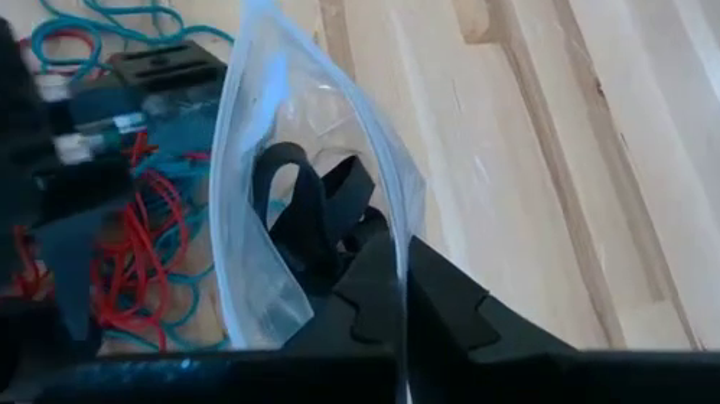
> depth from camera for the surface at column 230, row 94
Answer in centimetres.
13.8 centimetres.
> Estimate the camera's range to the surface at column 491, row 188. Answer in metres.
0.269 metres.
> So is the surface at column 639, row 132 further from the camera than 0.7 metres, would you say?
No.
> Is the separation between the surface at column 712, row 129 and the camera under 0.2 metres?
No.
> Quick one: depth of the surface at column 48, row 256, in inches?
5.7 inches.
